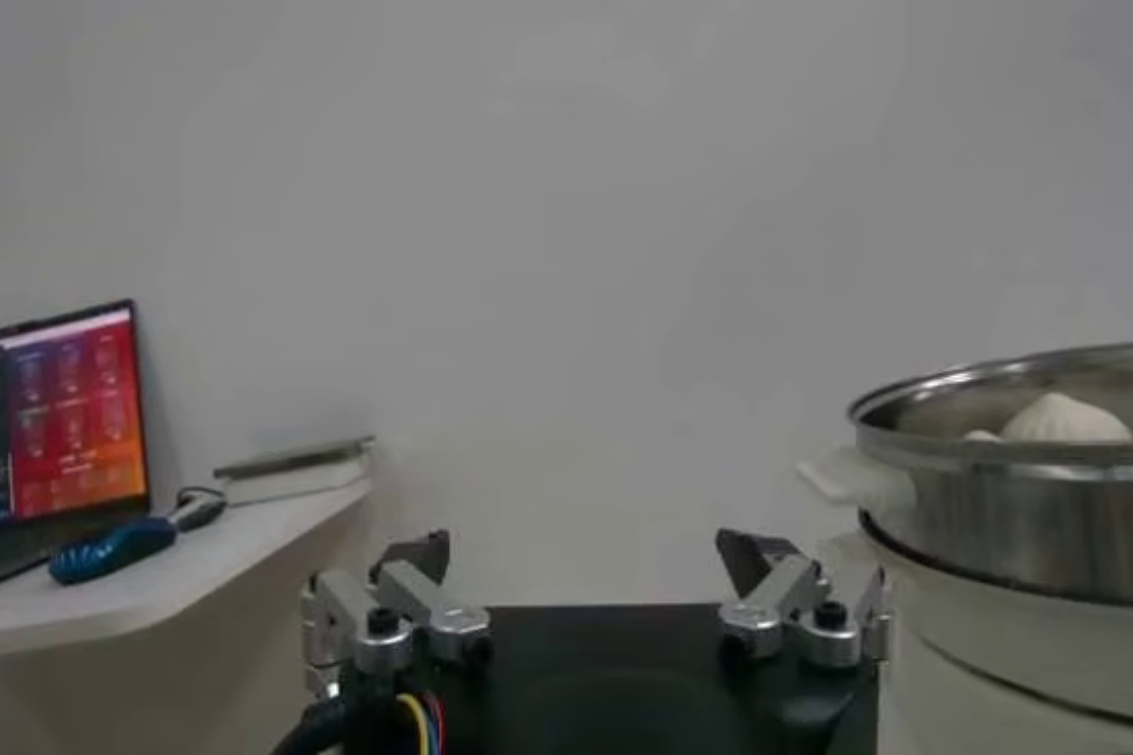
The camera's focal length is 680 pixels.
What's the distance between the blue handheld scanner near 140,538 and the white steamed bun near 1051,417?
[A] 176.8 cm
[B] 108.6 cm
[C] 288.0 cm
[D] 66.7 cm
[D]
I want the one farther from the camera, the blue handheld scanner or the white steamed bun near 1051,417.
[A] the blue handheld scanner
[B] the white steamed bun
[A]
